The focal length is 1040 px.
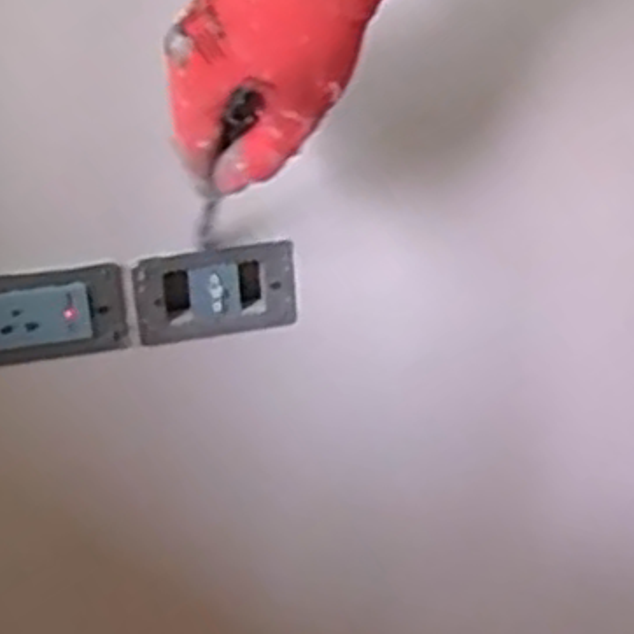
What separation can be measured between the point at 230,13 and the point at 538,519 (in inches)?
27.44

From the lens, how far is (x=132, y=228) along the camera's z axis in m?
0.73

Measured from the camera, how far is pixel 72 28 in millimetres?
676

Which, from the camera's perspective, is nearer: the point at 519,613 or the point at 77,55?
the point at 77,55

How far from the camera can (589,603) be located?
1090 millimetres

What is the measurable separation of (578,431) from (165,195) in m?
0.49

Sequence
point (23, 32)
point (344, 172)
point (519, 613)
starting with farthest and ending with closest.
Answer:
point (519, 613) → point (344, 172) → point (23, 32)

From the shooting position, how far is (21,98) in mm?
678

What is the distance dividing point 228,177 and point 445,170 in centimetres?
29.0

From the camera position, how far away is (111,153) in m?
0.71

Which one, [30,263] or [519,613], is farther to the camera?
[519,613]

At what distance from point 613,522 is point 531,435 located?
0.15 metres

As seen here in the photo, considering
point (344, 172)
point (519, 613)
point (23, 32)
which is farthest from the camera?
point (519, 613)

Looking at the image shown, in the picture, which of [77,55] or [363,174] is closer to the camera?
[77,55]

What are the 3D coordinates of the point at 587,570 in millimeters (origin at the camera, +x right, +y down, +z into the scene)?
(281, 262, 1075)

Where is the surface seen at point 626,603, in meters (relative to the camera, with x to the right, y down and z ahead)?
(0.329, 0.304, 1.101)

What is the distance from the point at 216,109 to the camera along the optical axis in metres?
0.50

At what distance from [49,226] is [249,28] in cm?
28.3

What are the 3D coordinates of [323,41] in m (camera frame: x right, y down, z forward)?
(0.003, -0.129, 0.485)

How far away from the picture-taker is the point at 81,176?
27.99 inches

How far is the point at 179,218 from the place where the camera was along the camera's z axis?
2.432 feet

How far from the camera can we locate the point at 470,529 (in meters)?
1.02

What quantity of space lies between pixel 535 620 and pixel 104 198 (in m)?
0.65
